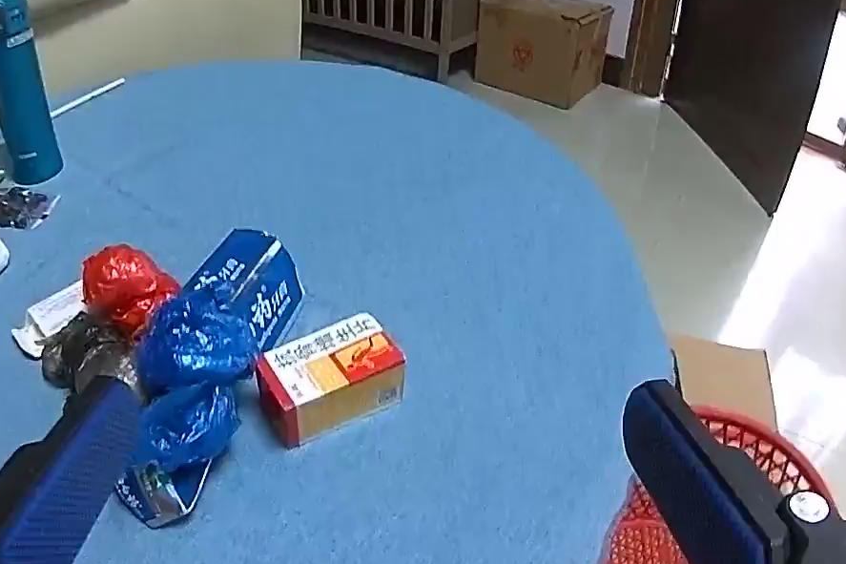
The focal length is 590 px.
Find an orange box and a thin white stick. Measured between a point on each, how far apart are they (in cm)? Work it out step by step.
Orange box: at (342, 372), depth ~ 33.1 cm
Thin white stick: at (114, 84), depth ~ 81.7 cm
Offset in the image plane ~ 46.9 cm
Depth offset = 81.7 - 33.1 = 48.6 cm
Total distance = sqrt(offset in the image plane**2 + depth offset**2) = sqrt(46.9**2 + 48.6**2) = 67.5 cm
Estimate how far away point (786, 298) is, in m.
1.30
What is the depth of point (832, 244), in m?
1.48
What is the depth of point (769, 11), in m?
1.54
